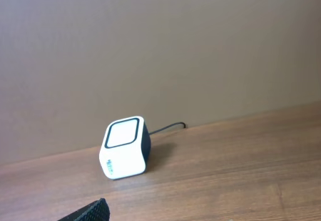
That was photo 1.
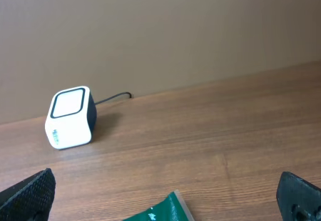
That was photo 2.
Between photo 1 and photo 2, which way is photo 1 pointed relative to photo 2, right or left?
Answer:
Left.
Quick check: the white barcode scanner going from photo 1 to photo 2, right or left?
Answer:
Left.
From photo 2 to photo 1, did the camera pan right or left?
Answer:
Left.
